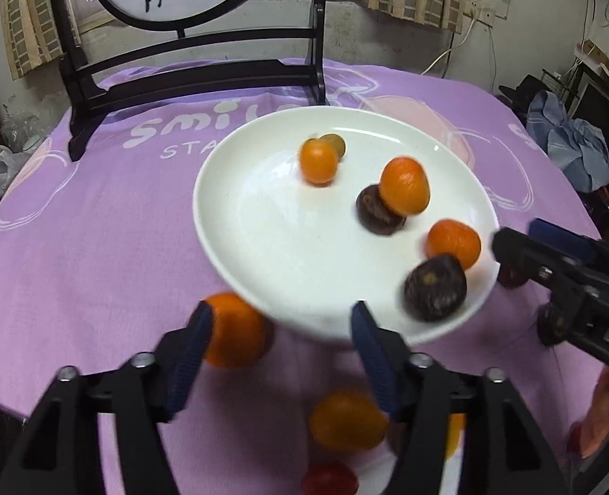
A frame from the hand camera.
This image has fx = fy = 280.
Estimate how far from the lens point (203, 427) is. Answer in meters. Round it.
I'd say 0.13 m.
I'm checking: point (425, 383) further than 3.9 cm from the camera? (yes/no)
yes
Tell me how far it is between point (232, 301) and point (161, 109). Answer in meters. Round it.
Close to 0.32 m.
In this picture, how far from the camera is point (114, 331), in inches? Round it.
Around 6 in.
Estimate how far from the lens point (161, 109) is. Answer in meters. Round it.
Looks like 0.31 m.
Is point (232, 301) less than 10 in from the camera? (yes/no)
yes
